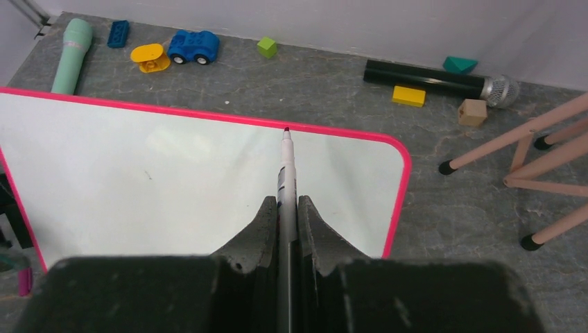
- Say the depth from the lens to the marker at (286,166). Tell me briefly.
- I'd estimate 16.1 centimeters.
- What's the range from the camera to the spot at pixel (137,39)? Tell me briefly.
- Its depth is about 61.8 centimeters.
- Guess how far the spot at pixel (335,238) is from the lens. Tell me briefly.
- 9.2 centimeters.
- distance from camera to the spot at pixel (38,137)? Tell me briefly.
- 26.8 centimeters.
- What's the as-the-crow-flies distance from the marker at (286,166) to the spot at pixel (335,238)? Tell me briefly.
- The distance is about 7.4 centimeters.
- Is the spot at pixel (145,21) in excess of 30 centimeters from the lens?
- yes
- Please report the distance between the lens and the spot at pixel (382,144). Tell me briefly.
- 22.8 centimeters or so.
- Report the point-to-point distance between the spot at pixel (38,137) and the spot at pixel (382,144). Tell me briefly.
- Somewhere around 30.1 centimeters.
